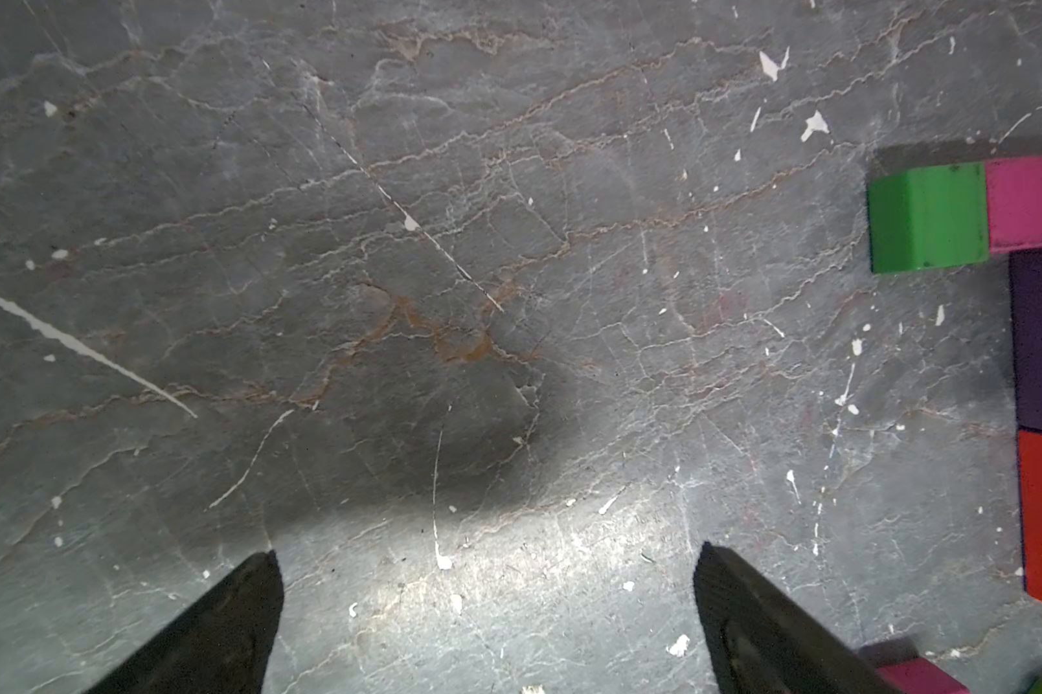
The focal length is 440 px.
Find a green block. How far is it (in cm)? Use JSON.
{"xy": [925, 204], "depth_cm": 13.8}
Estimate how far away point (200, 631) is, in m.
0.07
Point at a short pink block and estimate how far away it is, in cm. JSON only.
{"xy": [916, 677], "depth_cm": 15.1}
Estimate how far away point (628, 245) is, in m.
0.14
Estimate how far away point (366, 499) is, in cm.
12.7
